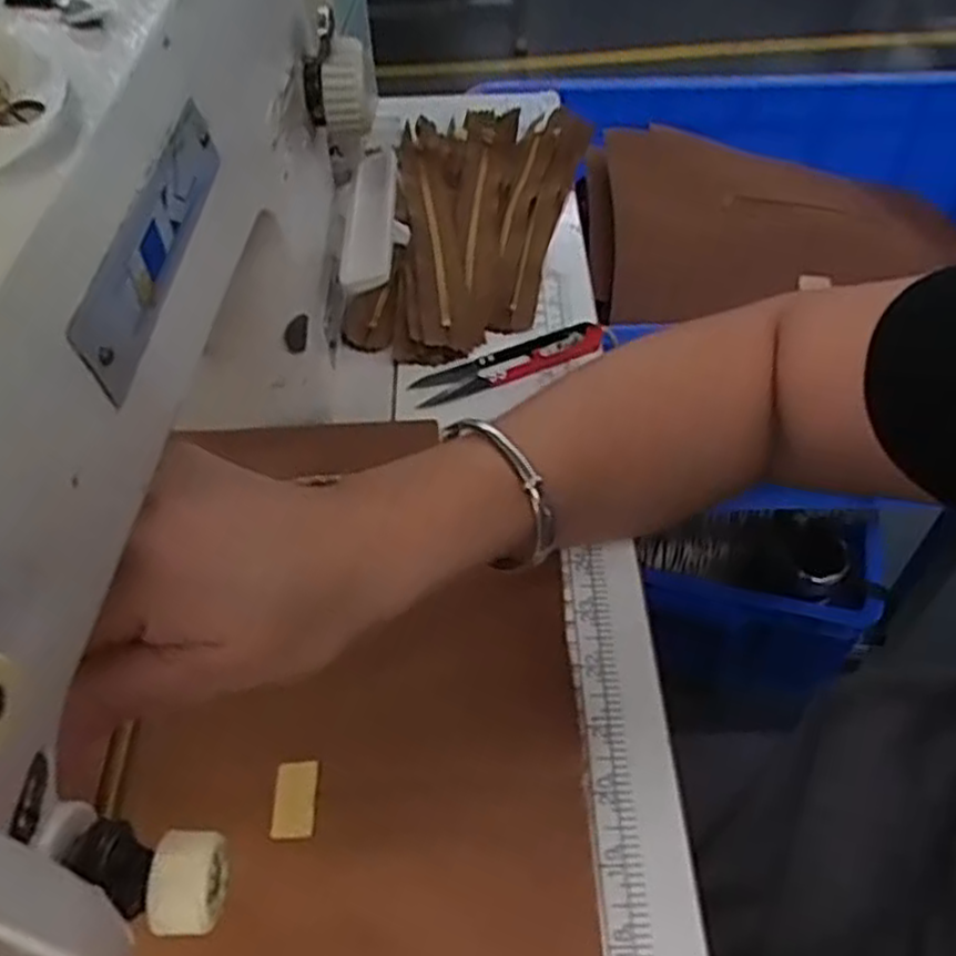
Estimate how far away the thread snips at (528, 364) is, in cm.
45.6
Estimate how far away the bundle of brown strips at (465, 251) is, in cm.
52.5
